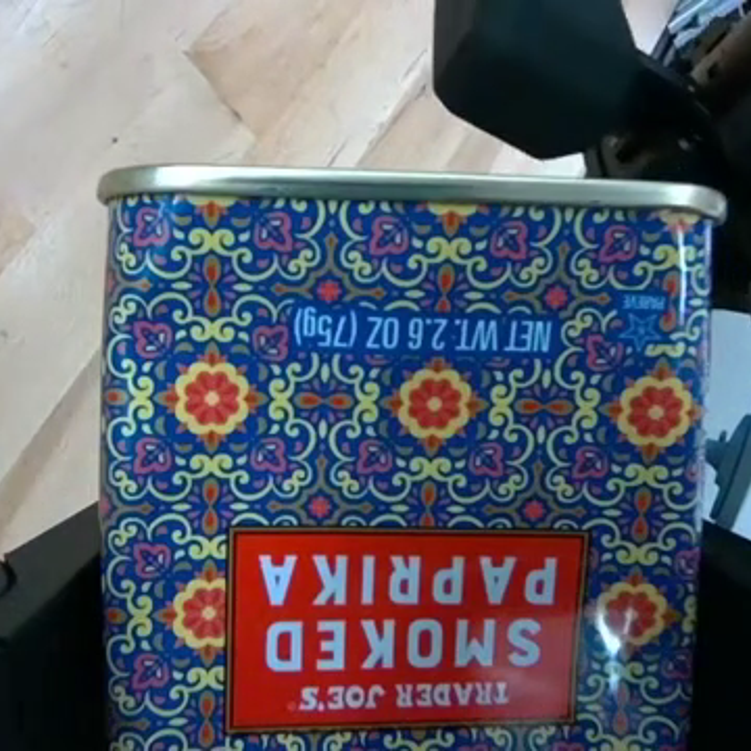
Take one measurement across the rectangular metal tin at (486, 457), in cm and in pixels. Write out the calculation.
Actual size ≈ 6.1 cm
Opposite edges: (103, 457), (701, 457)
Size in pixels = 701 - 103 = 598 px
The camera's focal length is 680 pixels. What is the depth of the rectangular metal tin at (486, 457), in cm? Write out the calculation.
Depth = focal length · actual size / size in pixels = 680 · 6.1 / 598 = 6.9 cm
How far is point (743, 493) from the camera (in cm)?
92.6
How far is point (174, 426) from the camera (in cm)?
6.6
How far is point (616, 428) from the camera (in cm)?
6.8
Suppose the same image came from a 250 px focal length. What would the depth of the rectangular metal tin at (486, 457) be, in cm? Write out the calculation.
Depth = focal length · actual size / size in pixels = 250 · 6.1 / 598 = 2.6 cm
